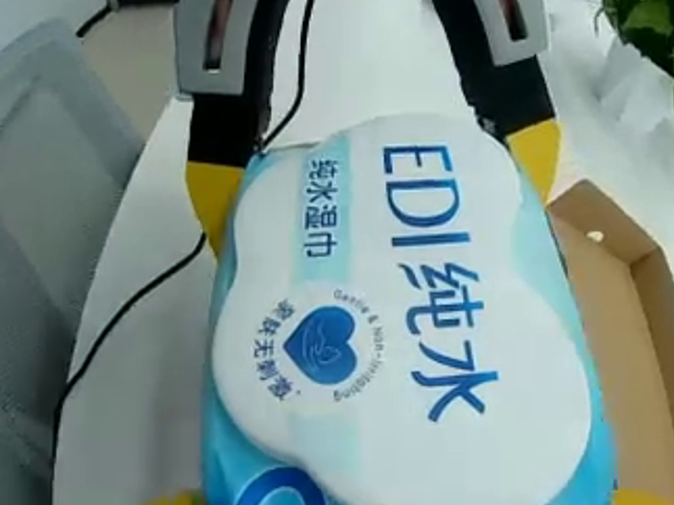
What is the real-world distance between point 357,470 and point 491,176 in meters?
0.074

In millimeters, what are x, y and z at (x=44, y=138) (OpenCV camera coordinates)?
(-240, -97, 293)

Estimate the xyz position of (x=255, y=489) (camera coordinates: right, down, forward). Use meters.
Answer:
(-0.016, 0.042, 0.070)

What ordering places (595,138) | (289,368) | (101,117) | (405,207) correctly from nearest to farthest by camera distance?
(289,368) < (405,207) < (101,117) < (595,138)

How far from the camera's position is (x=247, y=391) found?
7.6 centimetres

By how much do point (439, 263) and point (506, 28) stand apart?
8.2 centimetres

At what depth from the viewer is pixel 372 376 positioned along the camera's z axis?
0.074 m

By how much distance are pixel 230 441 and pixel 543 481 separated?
5.6 cm

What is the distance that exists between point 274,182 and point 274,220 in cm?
1.3

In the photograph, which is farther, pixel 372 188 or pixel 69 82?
pixel 69 82

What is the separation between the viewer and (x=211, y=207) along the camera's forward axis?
136mm

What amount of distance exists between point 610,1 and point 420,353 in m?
0.739

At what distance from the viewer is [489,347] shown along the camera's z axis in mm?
75

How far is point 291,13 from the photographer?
592 millimetres

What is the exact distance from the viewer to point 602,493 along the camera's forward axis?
6.5cm

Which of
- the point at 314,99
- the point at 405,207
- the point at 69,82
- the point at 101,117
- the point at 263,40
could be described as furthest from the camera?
the point at 314,99

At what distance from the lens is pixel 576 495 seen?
0.063 metres

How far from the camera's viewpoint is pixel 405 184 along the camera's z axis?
103 mm

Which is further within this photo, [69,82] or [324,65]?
[324,65]

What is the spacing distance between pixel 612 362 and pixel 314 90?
40.6 cm

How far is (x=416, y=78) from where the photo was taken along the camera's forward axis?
0.530 m

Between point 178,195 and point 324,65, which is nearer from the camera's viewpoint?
point 178,195

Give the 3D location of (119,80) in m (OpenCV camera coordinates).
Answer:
(-0.975, -0.770, 1.680)
